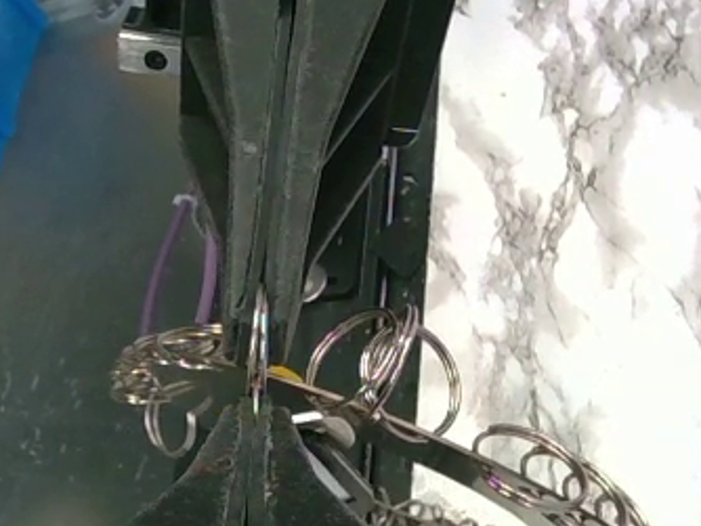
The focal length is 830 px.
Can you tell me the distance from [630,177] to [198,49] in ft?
1.271

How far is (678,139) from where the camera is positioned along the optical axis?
51.8cm

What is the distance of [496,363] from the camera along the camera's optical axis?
481mm

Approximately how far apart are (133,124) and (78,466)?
0.303 meters

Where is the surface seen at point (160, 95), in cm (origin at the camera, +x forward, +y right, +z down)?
(71.0, -16.4, -14.4)

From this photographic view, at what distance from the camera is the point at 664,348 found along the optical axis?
0.453m

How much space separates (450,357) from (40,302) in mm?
338

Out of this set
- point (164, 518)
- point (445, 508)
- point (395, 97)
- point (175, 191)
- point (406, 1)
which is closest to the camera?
point (164, 518)

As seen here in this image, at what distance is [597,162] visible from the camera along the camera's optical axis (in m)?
0.529

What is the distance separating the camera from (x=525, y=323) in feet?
1.602

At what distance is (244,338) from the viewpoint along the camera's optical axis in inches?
5.93

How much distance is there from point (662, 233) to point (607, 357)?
0.083 metres

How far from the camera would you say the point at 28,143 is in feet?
2.443

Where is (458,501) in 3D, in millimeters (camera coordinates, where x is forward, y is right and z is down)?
(447, 59, 131)

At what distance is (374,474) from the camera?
1.555 feet

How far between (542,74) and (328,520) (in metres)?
0.530

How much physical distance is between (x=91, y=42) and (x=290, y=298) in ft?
2.330

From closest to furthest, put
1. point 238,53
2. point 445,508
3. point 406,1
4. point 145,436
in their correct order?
point 238,53 → point 406,1 → point 445,508 → point 145,436

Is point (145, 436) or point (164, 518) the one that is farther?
point (145, 436)

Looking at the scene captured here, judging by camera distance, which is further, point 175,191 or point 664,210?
point 175,191

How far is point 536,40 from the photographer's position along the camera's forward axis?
59.9 cm

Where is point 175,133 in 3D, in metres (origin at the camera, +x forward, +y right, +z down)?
(0.678, -0.145, -0.107)
